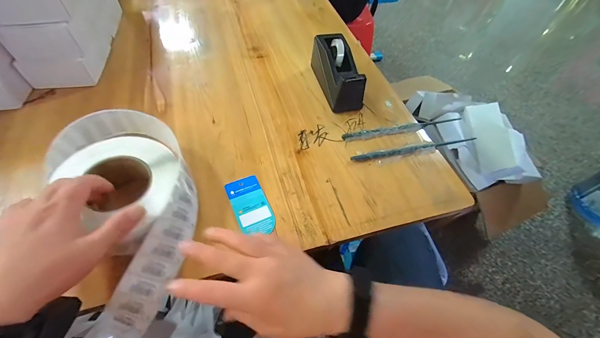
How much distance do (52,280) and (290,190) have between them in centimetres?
25.8

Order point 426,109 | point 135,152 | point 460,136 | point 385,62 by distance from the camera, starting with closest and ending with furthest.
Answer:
point 135,152 → point 460,136 → point 426,109 → point 385,62

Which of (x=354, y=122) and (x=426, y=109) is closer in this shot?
(x=354, y=122)

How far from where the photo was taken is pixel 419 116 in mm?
1041

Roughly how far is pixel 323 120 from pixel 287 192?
0.524 ft

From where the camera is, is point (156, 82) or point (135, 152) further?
point (156, 82)

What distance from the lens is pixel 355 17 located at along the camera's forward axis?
4.257ft

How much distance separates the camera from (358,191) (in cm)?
38.6

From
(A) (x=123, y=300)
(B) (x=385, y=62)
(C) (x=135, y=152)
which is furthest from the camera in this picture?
(B) (x=385, y=62)

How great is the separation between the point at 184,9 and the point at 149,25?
113 mm

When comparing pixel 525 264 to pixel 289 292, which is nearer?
pixel 289 292

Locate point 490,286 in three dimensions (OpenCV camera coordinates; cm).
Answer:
(76.0, 47.0, 104.9)

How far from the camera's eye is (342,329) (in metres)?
0.25

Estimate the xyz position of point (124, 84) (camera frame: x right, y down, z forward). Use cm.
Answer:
(-32.2, -15.6, 48.3)

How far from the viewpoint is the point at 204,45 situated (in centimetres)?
58.1

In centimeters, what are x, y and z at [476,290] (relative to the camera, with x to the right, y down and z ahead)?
(70.7, 48.6, 105.5)

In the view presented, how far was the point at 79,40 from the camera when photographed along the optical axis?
1.431 feet

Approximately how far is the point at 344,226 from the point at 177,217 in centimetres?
20.8

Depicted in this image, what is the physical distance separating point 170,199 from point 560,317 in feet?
4.70

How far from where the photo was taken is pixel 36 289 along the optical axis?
214 mm

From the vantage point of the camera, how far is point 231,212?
352mm

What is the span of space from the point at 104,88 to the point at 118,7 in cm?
26.9

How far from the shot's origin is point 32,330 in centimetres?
22.2
